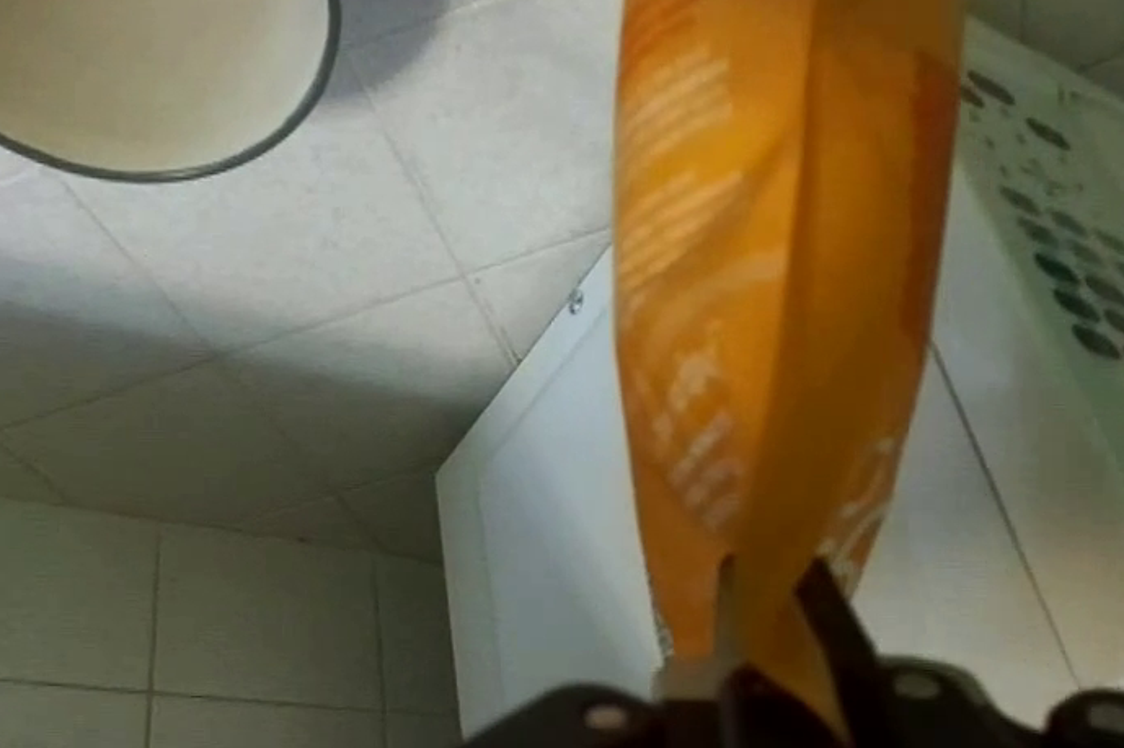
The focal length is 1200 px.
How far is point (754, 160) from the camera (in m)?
0.140
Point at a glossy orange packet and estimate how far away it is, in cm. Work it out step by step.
Location: (716, 248)
Edge pixels: (615, 309), (931, 324)
Apparent size = sqrt((931 - 615)**2 + (324 - 309)**2) = 316 px
Real size ~ 3.9 cm
Distance = focal length * real size / apparent size = 1200 * 3.9 / 316 = 14.8 cm
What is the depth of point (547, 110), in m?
0.411
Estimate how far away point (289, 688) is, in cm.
56.3
